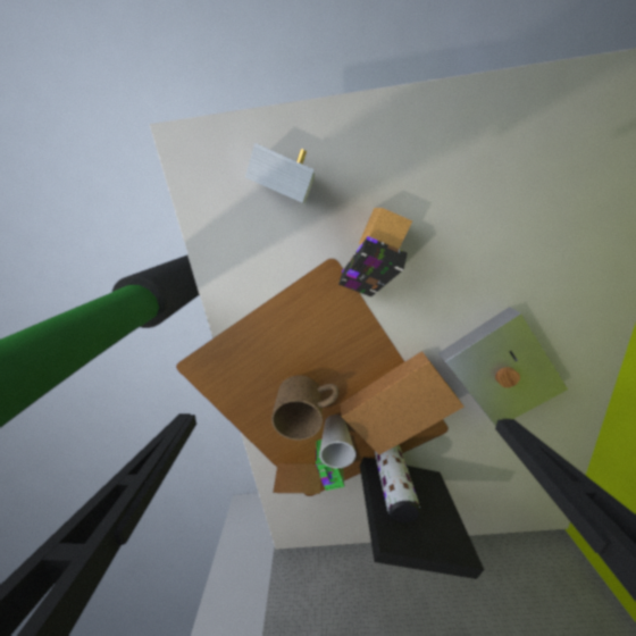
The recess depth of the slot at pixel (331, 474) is 9 mm.
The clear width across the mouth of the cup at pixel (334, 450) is 57 mm.
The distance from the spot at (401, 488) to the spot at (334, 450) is 130 mm.
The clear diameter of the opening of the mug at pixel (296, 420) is 80 mm.
